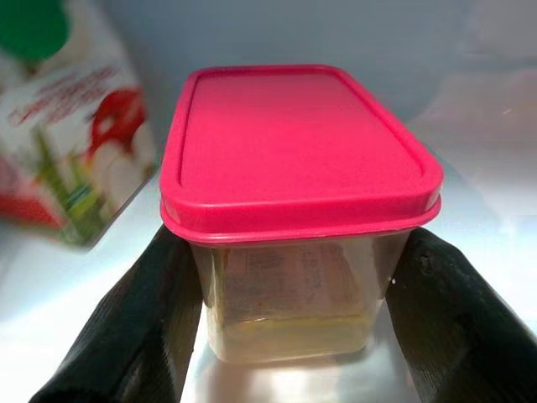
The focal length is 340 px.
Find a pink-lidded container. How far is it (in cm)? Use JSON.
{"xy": [297, 186], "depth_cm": 7.1}
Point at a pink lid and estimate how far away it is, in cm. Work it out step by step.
Pixel: (282, 153)
Opposite edges: (164, 156), (427, 151)
Size in pixels = √((427 − 164)² + (156 − 151)²) = 263 px
Actual size ≈ 6.3 cm
Depth = focal length × actual size ÷ size in pixels = 340 × 6.3 ÷ 263 = 8.1 cm
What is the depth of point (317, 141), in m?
0.089
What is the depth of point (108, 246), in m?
0.157
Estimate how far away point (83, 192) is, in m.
0.147
